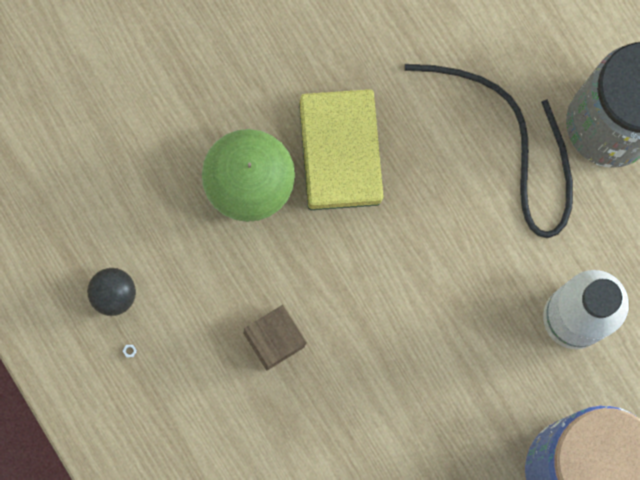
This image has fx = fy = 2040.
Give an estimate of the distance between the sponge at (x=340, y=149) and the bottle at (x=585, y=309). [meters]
0.25 m.
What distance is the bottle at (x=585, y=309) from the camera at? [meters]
1.60 m.
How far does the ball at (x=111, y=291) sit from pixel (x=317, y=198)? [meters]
0.19 m.
